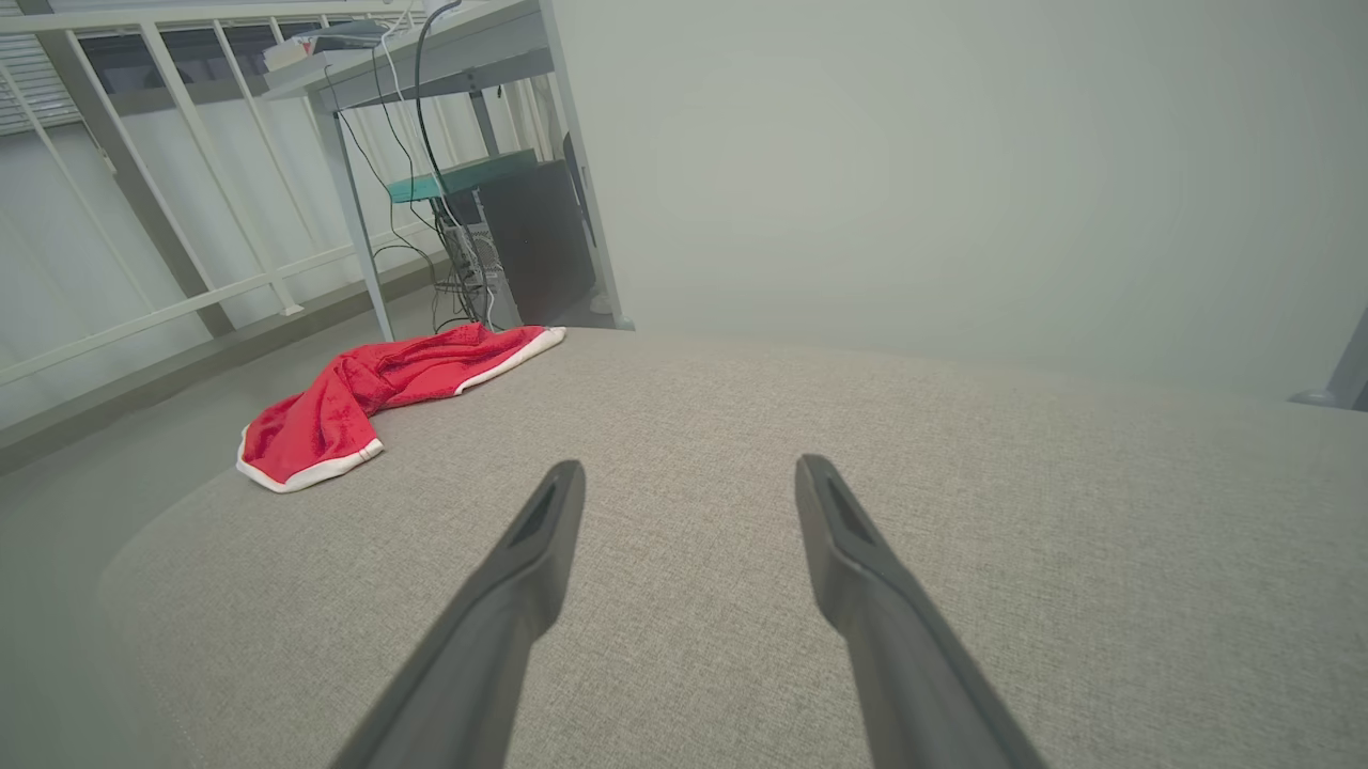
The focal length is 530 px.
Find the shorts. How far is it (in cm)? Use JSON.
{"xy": [375, 401], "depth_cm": 49.4}
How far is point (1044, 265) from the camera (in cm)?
60.5
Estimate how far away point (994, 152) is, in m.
0.58
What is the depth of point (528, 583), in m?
0.08
